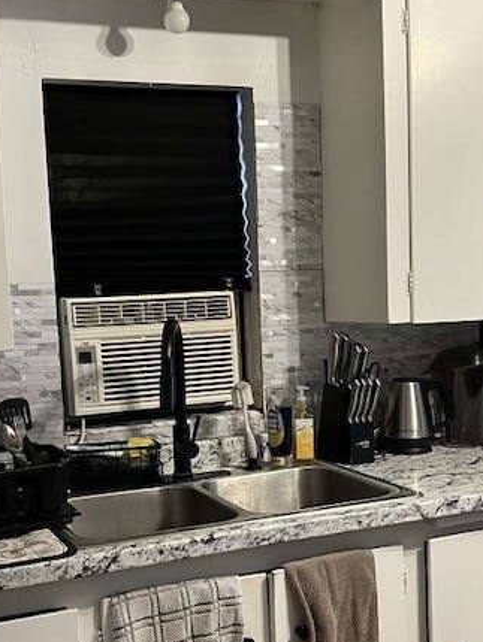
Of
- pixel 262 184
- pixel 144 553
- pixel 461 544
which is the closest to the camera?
pixel 144 553

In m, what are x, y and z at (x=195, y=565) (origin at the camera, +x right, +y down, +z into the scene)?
(-0.10, 0.52, 1.95)

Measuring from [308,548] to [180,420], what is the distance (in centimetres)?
54

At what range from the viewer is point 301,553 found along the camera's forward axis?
2057mm

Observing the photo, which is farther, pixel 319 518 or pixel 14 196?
pixel 14 196

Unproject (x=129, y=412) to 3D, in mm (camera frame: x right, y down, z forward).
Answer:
(-307, 253, 2554)

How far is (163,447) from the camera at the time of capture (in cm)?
251

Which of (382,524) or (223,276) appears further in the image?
(223,276)

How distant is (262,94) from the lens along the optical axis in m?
2.72

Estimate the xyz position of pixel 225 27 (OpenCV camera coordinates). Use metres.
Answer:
(-0.05, -0.81, 2.66)

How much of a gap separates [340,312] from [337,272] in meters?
0.12

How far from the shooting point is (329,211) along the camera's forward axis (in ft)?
9.04

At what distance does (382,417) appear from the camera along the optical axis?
9.01 feet

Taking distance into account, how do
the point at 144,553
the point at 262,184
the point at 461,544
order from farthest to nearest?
the point at 262,184
the point at 461,544
the point at 144,553

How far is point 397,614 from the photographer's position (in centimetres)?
215

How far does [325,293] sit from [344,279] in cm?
11

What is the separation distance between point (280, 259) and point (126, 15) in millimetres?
782

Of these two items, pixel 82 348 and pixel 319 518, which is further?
pixel 82 348

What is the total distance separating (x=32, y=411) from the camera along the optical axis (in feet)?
7.95

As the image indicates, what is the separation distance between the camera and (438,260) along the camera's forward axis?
2553mm

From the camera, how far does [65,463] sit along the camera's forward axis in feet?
6.67

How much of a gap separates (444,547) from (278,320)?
0.85 metres

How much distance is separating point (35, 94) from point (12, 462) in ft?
3.13
